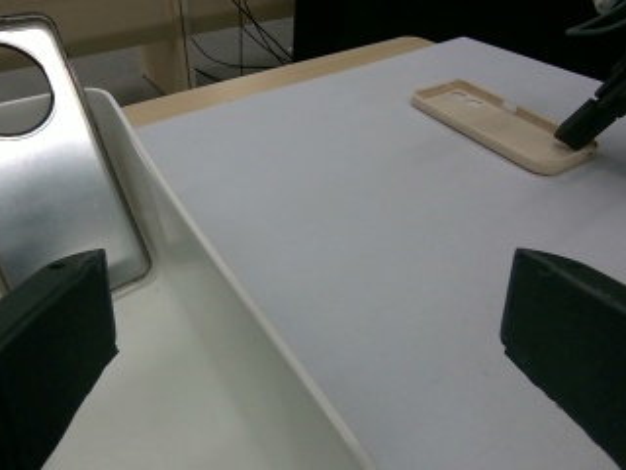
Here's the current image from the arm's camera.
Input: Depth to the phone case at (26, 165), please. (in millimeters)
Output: About 224 millimeters.
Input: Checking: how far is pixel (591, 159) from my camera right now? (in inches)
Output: About 16.1 inches.
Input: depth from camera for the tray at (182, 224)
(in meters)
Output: About 0.166 meters.
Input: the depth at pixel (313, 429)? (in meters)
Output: About 0.121 meters.
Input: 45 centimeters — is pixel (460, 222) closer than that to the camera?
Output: Yes.
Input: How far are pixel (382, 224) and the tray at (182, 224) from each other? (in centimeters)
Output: About 18.5 centimeters.
